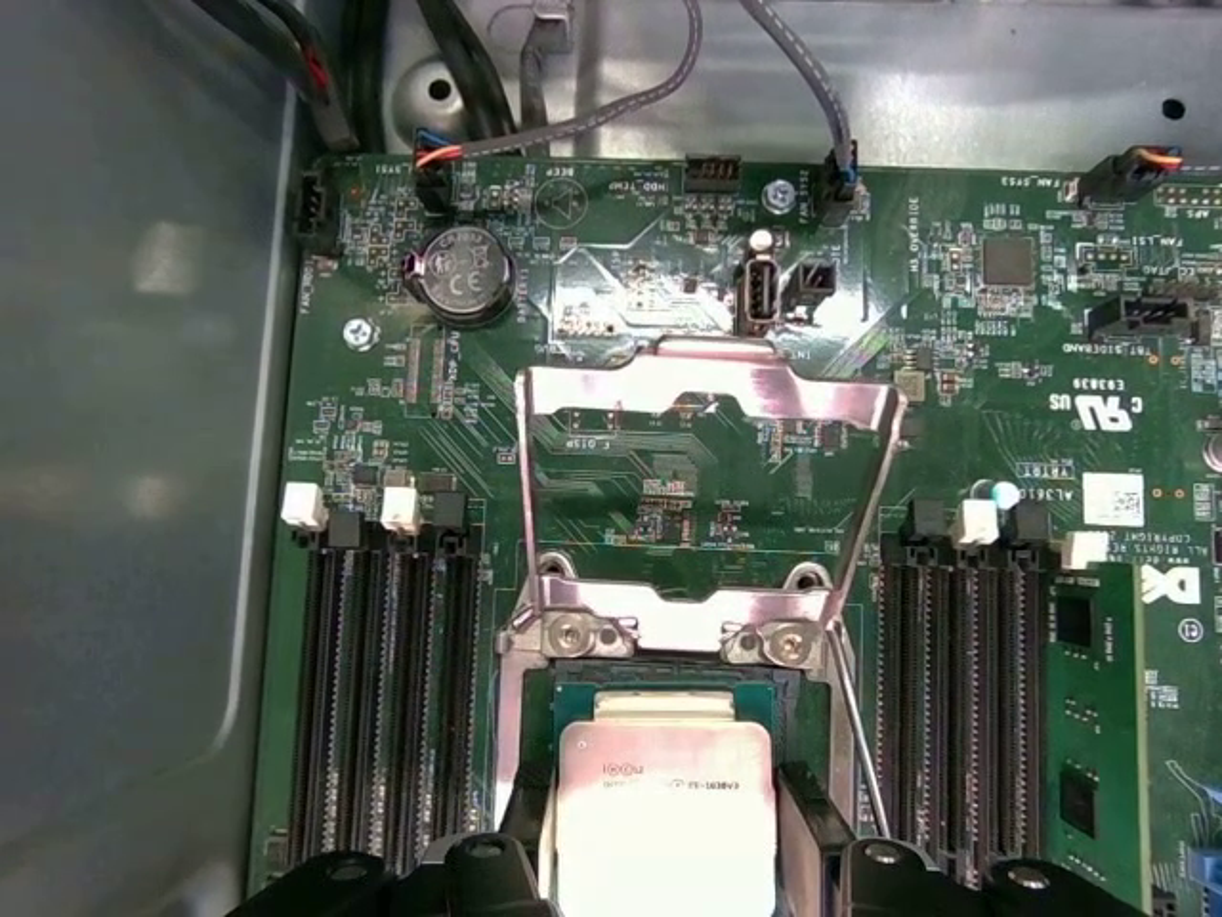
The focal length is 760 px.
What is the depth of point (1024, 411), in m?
0.167
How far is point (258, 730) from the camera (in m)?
0.165
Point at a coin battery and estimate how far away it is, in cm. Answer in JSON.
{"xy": [463, 274], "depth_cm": 16.7}
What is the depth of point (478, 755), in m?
0.162
